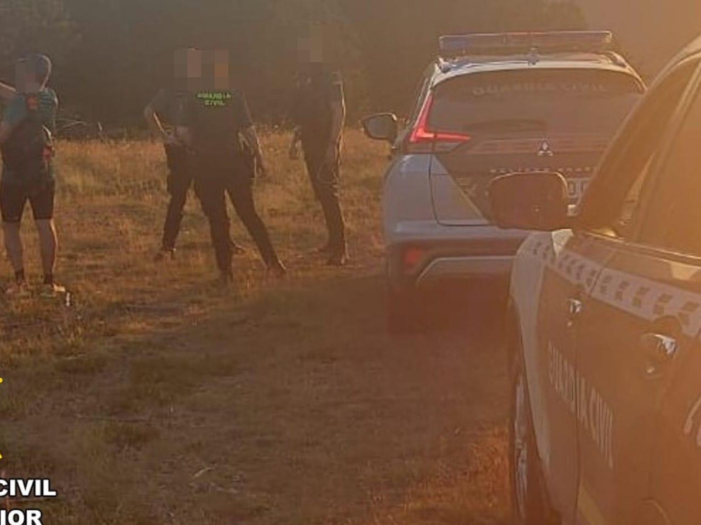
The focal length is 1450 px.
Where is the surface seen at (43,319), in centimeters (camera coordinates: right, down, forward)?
(-189, 35, 886)

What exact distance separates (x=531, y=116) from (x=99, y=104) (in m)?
38.2

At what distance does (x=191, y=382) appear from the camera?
7170 mm

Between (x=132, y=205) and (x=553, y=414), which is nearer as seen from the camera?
(x=553, y=414)

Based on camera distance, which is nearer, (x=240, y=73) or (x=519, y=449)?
(x=519, y=449)

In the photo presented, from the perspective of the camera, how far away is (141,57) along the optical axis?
146 feet

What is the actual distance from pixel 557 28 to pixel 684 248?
156 ft

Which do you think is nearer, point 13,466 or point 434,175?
point 13,466

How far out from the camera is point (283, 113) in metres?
41.1

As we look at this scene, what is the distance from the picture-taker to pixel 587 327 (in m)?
3.19

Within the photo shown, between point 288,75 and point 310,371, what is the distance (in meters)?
32.5

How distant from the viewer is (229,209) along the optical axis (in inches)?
578

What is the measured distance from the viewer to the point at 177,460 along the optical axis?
228 inches

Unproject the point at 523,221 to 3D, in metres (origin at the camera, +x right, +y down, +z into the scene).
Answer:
(0.48, -0.11, 4.03)

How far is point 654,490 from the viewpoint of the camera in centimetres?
245

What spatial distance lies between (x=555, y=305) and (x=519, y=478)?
0.88 metres

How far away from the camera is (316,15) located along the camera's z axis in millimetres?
43550

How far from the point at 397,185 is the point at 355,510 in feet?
9.50

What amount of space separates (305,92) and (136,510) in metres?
6.12

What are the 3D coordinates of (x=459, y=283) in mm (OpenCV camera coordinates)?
(570, 111, 7618)

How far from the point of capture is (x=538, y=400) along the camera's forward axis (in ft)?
13.2

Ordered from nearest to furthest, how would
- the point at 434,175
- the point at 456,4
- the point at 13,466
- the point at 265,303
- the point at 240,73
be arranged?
the point at 13,466
the point at 434,175
the point at 265,303
the point at 240,73
the point at 456,4

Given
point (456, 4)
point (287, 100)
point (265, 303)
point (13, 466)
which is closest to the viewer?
point (13, 466)
